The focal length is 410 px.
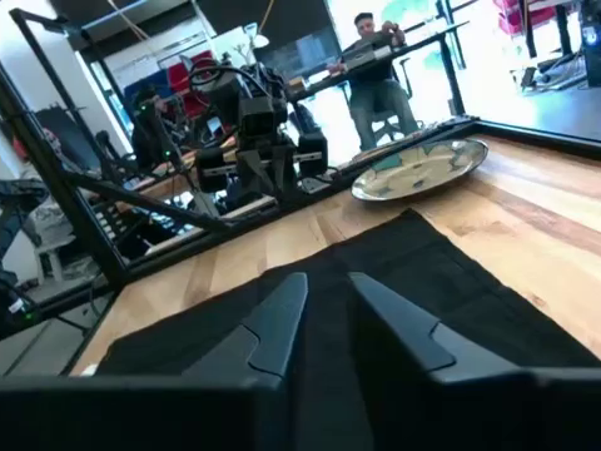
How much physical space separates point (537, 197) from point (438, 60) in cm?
374.6

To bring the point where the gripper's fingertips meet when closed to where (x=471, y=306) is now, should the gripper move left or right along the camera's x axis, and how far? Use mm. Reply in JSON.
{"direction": "right", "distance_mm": 136}

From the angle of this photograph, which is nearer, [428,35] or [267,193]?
[267,193]

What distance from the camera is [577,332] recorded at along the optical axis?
28.4 centimetres

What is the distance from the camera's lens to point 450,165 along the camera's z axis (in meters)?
0.64

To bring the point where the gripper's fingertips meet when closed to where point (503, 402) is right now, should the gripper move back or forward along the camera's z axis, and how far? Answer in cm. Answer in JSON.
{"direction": "back", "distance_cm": 6.8}

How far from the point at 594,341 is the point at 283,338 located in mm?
292

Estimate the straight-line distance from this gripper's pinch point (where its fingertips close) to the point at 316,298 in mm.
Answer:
360

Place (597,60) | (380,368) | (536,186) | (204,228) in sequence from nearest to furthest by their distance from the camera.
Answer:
(380,368) < (536,186) < (204,228) < (597,60)

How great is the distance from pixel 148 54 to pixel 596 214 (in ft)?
13.45

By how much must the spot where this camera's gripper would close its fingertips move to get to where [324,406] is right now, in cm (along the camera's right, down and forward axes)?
(0.8, 12.1, 20.5)

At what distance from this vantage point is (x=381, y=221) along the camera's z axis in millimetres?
579

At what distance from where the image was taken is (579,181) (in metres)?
0.46

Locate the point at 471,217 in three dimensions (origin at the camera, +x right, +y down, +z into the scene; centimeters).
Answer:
(20.5, -1.0, 48.9)

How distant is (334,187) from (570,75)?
3.87 m

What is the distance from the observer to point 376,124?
3.56 meters

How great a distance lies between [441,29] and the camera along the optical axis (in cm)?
362.6

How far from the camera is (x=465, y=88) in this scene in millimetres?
4231

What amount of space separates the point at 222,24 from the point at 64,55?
139.4cm

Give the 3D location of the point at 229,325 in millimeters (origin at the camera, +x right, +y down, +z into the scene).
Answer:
(-85, 119, 489)

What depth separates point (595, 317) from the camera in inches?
11.38

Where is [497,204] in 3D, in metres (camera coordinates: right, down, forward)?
(0.236, -0.025, 0.488)

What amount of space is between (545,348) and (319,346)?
0.18 metres

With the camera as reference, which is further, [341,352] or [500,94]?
[500,94]

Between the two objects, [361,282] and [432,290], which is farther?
[432,290]

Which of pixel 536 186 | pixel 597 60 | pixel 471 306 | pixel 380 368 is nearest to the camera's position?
pixel 380 368

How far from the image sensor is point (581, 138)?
1.733 ft
